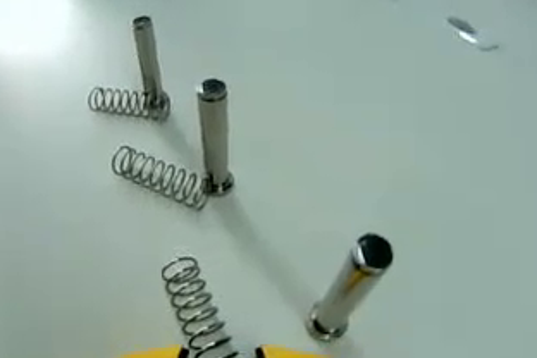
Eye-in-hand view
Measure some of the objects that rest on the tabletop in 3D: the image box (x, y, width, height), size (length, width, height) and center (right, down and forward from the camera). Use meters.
- silver metal pin: [306, 234, 86, 109]; [0.012, 0.011, 0.058]; [0.025, 0.039, 0.111] m
- silver metal pin: [198, 79, 36, 115]; [0.011, 0.011, 0.058]; [-0.023, -0.014, 0.154] m

